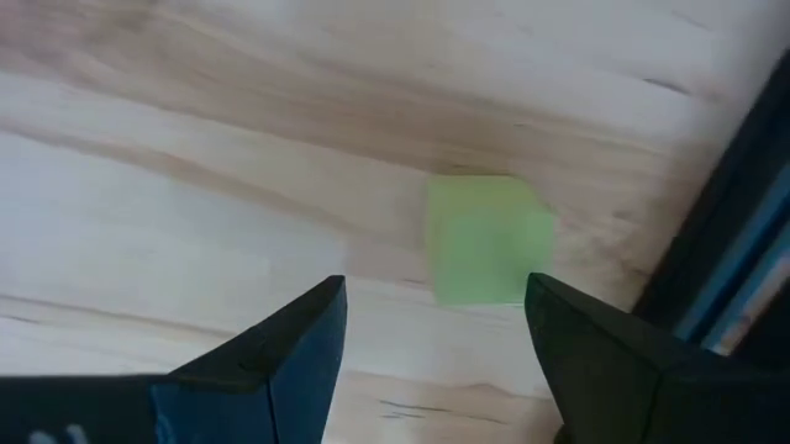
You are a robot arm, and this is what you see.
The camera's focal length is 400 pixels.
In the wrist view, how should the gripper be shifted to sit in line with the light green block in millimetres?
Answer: right: 13; up: 17
